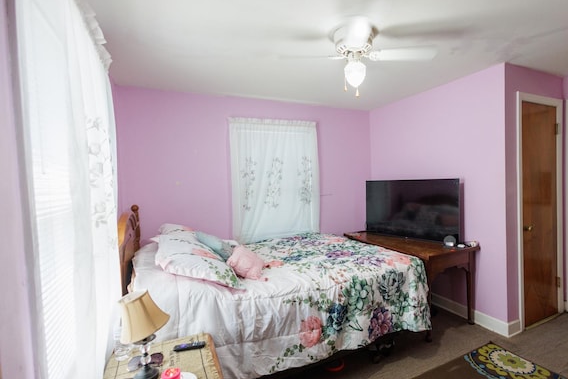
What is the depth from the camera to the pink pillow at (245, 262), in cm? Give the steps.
Edges: (230, 255), (262, 276)
Real size across the line of sight ≈ 27.7 cm
Size in the image = sqrt((262 - 230)^2 + (276 - 255)^2) = 38 px
Focal length ≈ 290 px
Distance = focal length * real size / size in the image = 290 * 27.7 / 38 = 211.4 cm
